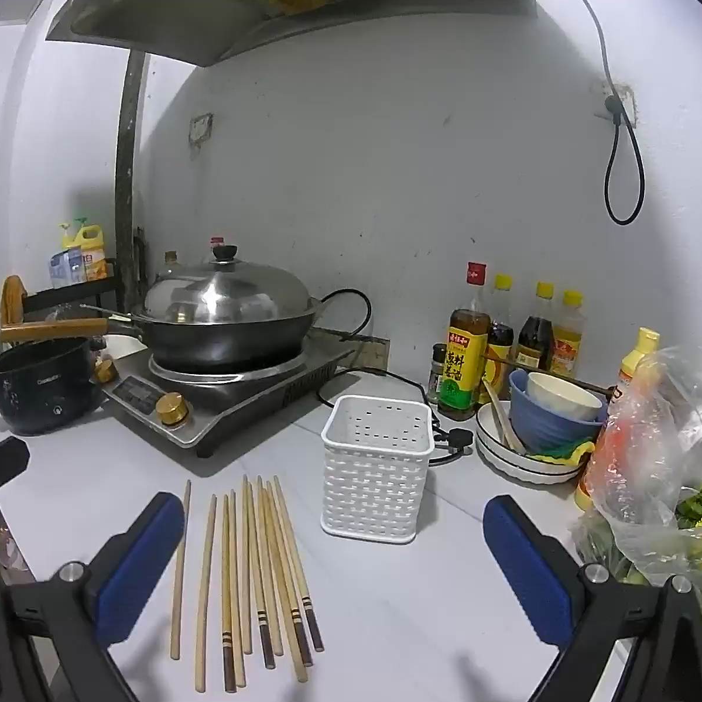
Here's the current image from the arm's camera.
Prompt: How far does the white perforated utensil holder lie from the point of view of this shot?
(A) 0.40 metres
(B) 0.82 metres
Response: A

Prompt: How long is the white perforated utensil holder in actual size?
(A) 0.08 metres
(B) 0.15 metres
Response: B

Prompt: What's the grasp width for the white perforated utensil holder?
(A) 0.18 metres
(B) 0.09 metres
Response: B

